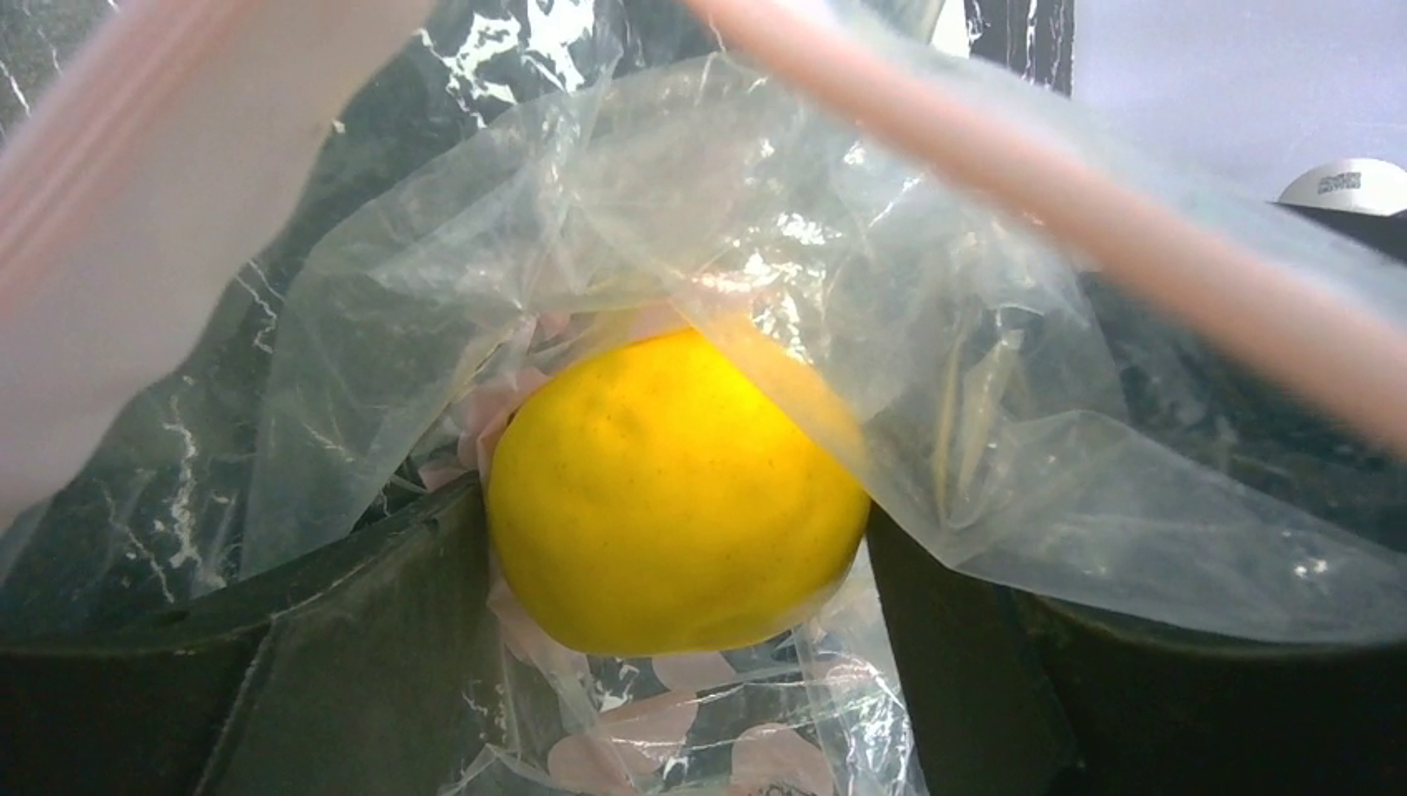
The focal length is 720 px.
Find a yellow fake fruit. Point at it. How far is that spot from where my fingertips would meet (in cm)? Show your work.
Where the fingertips would meet: at (679, 490), depth ≈ 14.9 cm
Yellow fake fruit: at (676, 514), depth ≈ 11.1 cm
Ahead = object depth - fingertip depth = 11.1 - 14.9 = -3.8 cm
Right of the fingertips ≈ 0.0 cm
Down from the fingertips ≈ -0.1 cm
Straight-line distance = √(ahead² + right² + down²) = √((-3.8)² + 0.0² + (-0.1)²) = 3.8 cm
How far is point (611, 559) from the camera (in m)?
0.113
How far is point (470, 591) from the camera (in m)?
0.129
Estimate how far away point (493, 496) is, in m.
0.124
